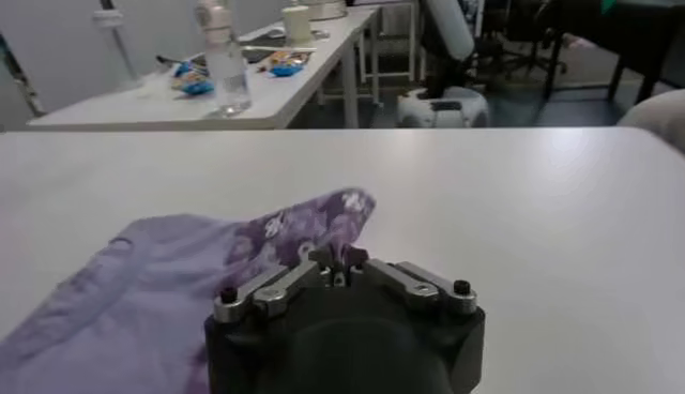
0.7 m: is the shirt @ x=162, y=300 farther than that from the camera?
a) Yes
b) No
b
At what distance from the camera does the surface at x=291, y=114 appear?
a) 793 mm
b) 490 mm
a
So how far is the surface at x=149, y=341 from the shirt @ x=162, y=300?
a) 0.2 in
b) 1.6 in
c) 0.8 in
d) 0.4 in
b
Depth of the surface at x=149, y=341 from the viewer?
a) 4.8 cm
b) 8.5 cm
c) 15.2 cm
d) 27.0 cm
d
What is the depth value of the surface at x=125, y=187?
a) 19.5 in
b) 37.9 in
a
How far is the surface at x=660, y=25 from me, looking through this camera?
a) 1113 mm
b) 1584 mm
b
